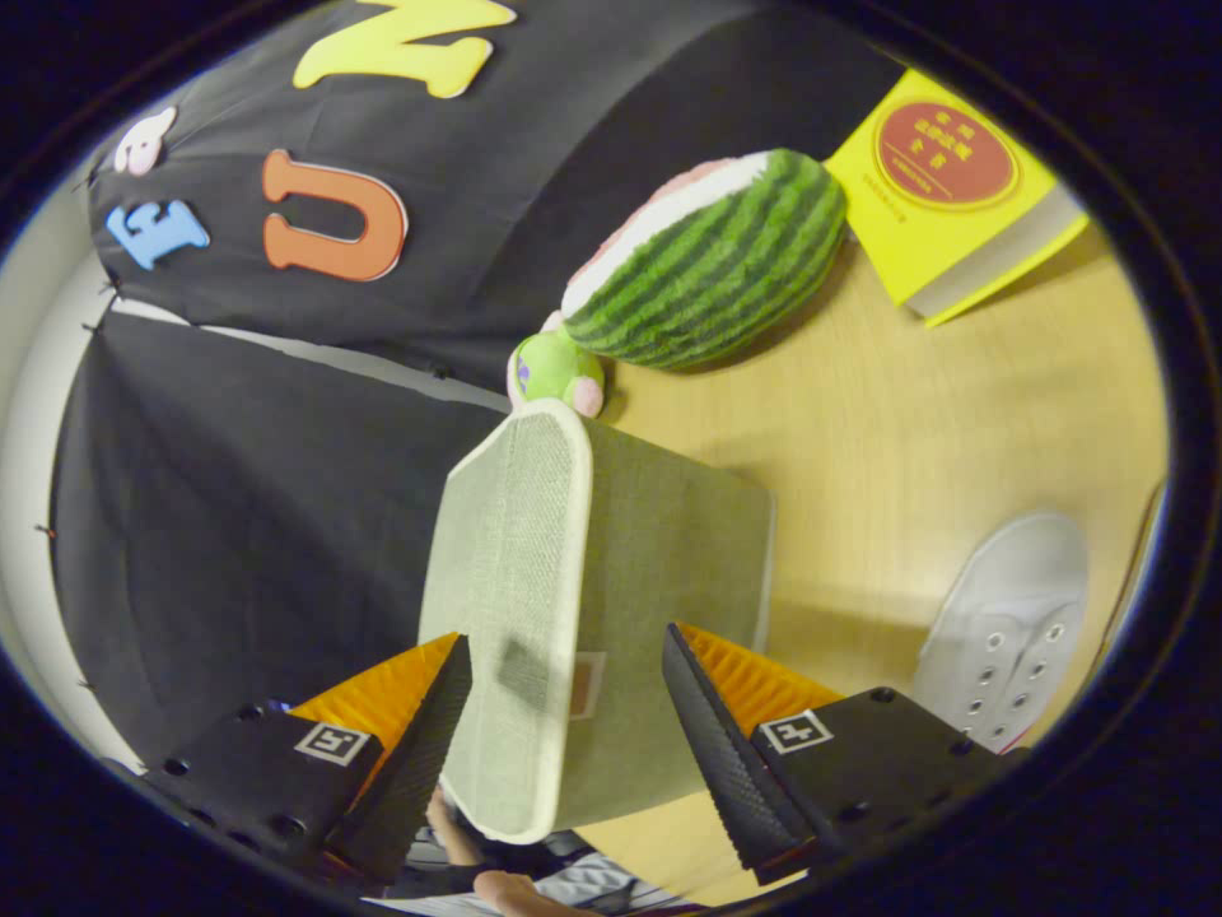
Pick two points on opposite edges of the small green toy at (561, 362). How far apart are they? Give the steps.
Actual span ≈ 10.7 cm
Edge pixels: (510, 355), (601, 368)
Apparent span = sqrt((601 - 510)^2 + (368 - 355)^2) = 92 px
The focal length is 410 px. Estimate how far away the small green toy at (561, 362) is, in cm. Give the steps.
Depth = focal length * actual span / apparent span = 410 * 10.7 / 92 = 47.7 cm
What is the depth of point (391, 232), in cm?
50.4
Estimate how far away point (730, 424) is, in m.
0.312
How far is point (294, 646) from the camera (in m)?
0.806
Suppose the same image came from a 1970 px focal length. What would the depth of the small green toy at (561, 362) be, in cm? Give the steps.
Depth = focal length * actual span / apparent span = 1970 * 10.7 / 92 = 229.1 cm
